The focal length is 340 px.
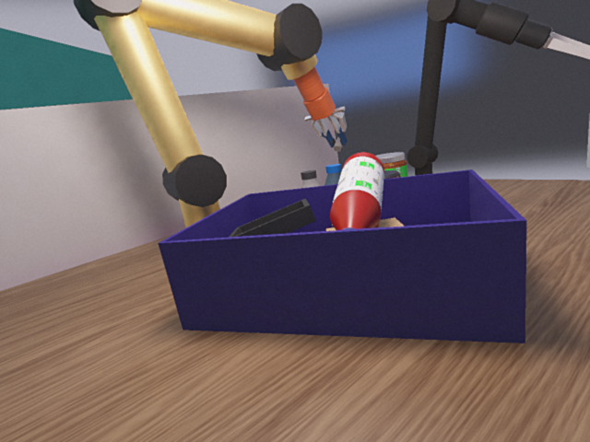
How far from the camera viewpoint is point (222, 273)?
396 millimetres

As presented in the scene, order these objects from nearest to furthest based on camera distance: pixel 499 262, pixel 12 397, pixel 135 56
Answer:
pixel 499 262, pixel 12 397, pixel 135 56

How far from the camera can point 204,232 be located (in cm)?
49.3

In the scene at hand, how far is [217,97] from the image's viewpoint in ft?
3.369

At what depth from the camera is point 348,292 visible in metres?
0.356

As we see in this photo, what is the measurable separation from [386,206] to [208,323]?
0.334 meters

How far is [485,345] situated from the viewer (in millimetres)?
324

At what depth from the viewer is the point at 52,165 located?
2.596 ft

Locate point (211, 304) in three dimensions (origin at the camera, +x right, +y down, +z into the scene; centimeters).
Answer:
(-10.1, 10.1, 41.5)

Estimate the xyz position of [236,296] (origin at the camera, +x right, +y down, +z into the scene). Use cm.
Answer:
(-6.8, 8.8, 40.0)

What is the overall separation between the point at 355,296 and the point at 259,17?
59.7 centimetres

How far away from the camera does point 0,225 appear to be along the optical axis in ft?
2.443

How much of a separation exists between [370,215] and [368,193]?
29mm

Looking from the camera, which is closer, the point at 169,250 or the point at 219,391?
the point at 219,391

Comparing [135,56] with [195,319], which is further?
[135,56]

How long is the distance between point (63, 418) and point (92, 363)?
0.279 ft

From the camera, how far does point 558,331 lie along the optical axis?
32.5cm

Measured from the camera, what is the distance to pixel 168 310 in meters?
0.502

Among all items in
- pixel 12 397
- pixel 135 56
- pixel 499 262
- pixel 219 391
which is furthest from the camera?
pixel 135 56

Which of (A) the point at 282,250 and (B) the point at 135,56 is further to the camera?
(B) the point at 135,56

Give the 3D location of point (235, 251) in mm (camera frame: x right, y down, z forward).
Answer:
(-66, 34, 382)

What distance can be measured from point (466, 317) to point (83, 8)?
0.751 meters

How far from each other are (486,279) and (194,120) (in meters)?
0.892
